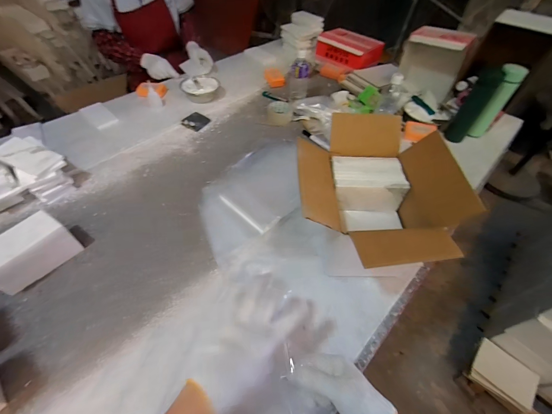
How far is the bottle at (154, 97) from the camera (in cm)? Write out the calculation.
Edge pixels: (148, 82), (157, 108)
Actual size ≈ 9.9 cm
Size in pixels = √((157 − 148)² + (108 − 82)²) = 28 px
Focal length ≈ 270 px
Distance from the camera = focal length × actual size / size in pixels = 270 × 9.9 / 28 = 95.5 cm
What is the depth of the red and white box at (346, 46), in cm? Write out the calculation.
Edge pixels: (317, 38), (381, 58)
Actual size ≈ 30.8 cm
Size in pixels = √((381 − 317)² + (58 − 38)²) = 67 px
Distance from the camera = focal length × actual size / size in pixels = 270 × 30.8 / 67 = 124.1 cm
